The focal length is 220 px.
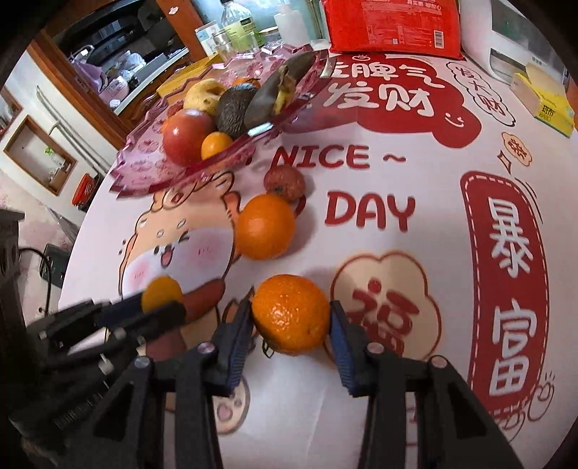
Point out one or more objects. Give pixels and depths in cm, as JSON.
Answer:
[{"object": "large orange", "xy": [291, 313], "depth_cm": 9.8}]

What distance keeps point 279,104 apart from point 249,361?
0.568 ft

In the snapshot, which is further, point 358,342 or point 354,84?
point 354,84

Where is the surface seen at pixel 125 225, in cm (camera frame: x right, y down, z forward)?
(-23.1, -3.3, 24.7)

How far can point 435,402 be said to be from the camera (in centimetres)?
4.7

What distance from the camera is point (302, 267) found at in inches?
6.05

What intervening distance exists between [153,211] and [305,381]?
0.246 m

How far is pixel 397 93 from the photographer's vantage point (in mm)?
203

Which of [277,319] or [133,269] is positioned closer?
[277,319]

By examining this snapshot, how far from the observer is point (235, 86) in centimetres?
19.3

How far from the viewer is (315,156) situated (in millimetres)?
191

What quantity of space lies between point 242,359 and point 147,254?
186mm

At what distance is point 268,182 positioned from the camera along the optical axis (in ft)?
0.526

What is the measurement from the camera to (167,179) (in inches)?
5.13

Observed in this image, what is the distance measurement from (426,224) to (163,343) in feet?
0.781

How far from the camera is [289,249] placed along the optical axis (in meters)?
0.162

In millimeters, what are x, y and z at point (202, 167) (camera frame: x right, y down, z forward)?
(-54, -50, 122)

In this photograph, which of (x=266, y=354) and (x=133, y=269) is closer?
(x=266, y=354)
